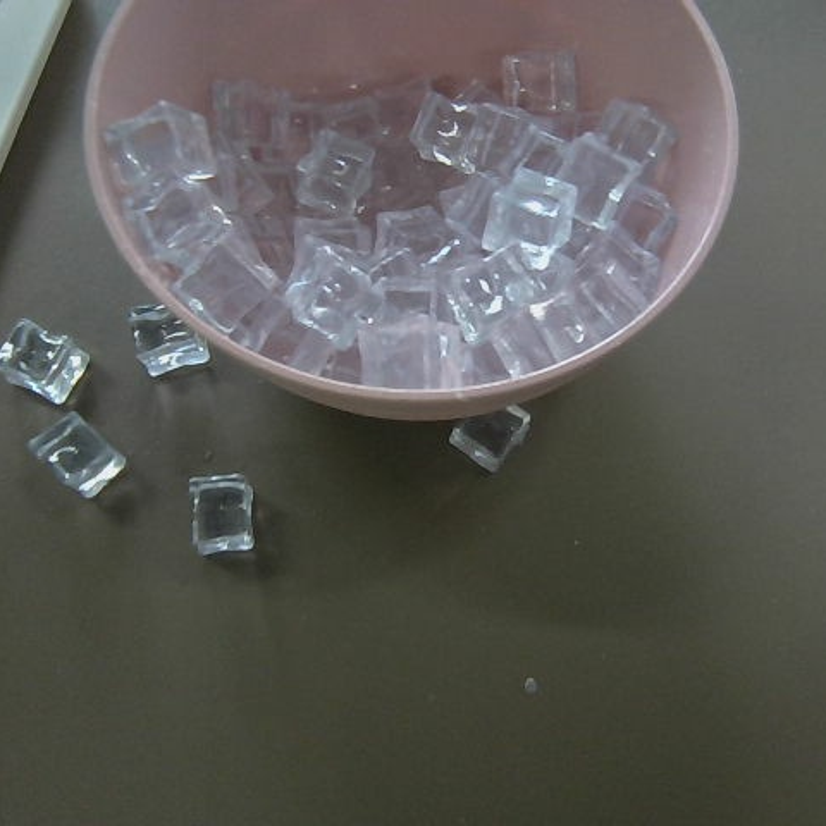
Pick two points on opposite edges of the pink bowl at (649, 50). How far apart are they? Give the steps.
Actual size ≈ 17.6 cm
Edge pixels: (100, 209), (725, 209)
Apparent size = 725 - 100 = 625 px
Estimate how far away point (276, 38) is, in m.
0.293
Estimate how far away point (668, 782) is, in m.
0.260
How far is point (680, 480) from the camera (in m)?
0.300
